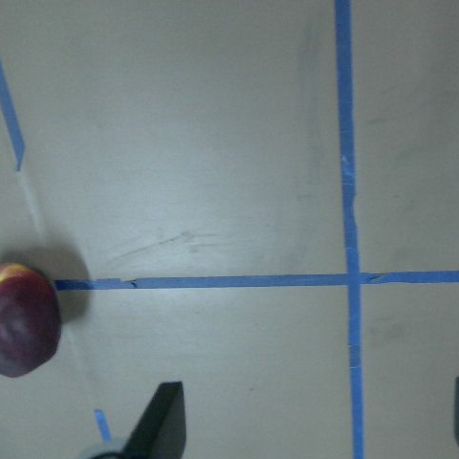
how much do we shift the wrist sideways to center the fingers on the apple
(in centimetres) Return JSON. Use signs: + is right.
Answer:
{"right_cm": -20.7}
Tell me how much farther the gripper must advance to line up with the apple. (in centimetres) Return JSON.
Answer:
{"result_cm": 16.2}
